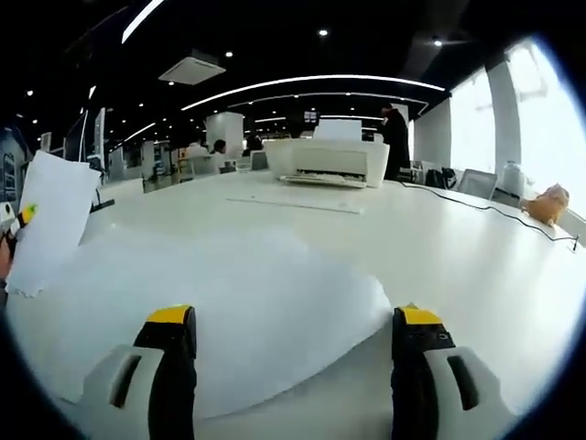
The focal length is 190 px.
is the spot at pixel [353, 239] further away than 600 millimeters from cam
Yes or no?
No
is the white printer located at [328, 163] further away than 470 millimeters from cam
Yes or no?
Yes
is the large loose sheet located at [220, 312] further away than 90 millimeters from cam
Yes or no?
Yes
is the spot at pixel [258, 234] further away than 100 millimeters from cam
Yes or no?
Yes
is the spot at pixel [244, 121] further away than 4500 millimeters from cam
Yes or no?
Yes
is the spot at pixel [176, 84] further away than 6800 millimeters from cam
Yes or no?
No
